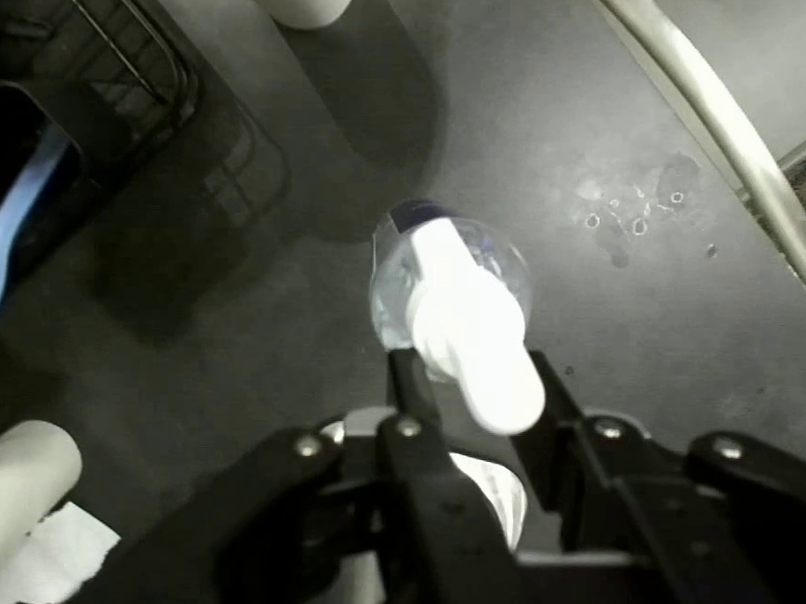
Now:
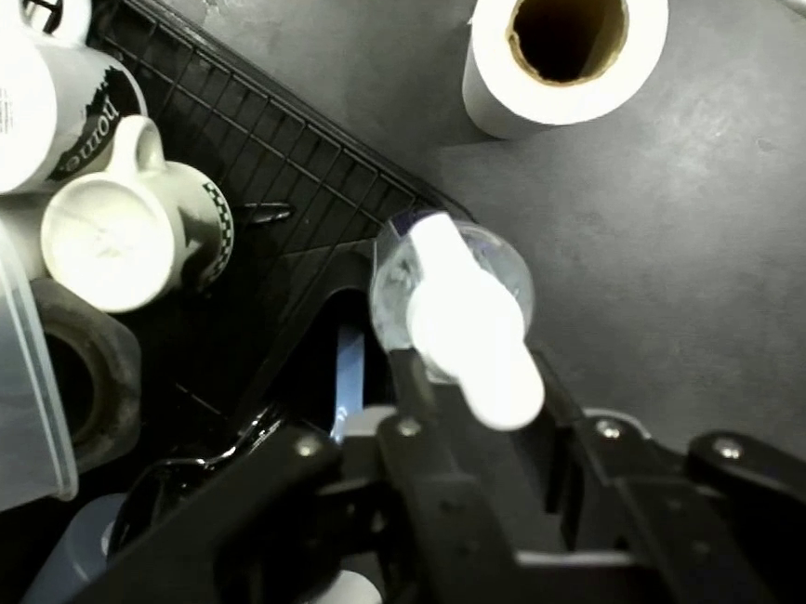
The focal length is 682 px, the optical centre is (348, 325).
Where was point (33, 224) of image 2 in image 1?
out of view
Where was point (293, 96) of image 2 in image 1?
out of view
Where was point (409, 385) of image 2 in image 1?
on the gripper
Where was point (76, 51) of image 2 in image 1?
out of view
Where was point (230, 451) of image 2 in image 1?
out of view
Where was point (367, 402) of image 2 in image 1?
[36, 225]
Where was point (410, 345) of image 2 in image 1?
moved
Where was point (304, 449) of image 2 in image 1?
on the gripper
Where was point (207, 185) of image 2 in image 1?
out of view
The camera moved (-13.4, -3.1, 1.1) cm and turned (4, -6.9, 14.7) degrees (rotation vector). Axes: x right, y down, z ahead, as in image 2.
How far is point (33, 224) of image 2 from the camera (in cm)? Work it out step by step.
Same point in image 1: out of view, so can't triangulate
Estimated depth ≈ 37.1 cm
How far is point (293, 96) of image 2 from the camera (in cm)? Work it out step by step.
Same point in image 1: out of view, so can't triangulate
Estimated depth ≈ 44.7 cm
